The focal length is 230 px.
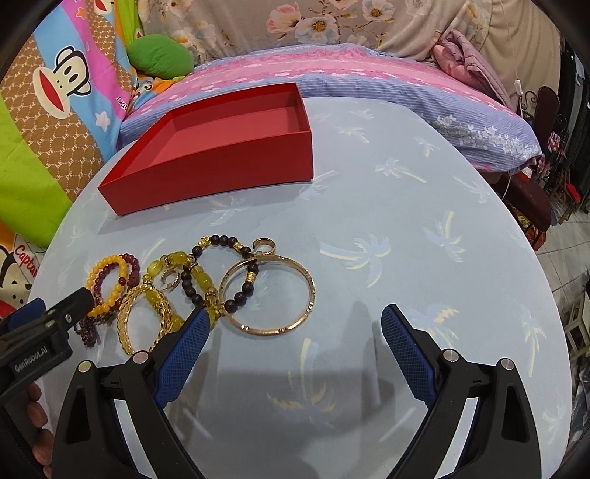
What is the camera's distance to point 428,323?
0.12 m

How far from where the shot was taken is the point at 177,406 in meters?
0.10

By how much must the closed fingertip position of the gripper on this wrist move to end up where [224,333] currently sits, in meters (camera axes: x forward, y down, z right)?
(0.003, 0.017, -0.046)

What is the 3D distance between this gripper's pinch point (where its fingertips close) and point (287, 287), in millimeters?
22

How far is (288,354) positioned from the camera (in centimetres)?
12.1

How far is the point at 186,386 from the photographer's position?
0.363 feet

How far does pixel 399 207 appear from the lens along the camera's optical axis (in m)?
0.18

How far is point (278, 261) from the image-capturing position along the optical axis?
0.525 feet

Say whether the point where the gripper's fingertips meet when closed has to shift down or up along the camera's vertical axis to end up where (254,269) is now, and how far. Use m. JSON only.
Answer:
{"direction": "up", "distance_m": 0.022}

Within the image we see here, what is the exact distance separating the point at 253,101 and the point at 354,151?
0.737ft

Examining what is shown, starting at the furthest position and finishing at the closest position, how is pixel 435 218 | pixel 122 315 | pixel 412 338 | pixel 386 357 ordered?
pixel 435 218 > pixel 122 315 > pixel 386 357 > pixel 412 338

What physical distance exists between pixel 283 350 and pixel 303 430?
0.163ft

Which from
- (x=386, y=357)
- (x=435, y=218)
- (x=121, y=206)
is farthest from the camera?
(x=121, y=206)

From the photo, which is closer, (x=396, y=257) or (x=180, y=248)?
(x=396, y=257)

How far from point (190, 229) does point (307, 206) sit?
105mm

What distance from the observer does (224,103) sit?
331 millimetres

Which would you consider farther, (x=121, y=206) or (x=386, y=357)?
(x=121, y=206)

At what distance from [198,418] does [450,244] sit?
0.22 meters

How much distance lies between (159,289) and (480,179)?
0.35 metres

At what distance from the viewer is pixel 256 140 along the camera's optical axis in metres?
0.17

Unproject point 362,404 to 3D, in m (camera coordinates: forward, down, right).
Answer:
(0.099, 0.085, 0.036)

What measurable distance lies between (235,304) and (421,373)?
113 mm

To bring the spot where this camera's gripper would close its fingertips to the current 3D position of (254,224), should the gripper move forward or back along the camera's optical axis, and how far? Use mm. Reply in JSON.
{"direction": "forward", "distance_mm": 54}

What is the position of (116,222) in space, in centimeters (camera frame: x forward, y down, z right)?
(21.3, -3.1, -21.8)

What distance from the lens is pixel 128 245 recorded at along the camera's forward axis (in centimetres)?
18.6

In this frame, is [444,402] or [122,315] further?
[122,315]

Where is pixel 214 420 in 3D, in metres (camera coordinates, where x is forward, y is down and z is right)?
(0.098, 0.099, -0.047)
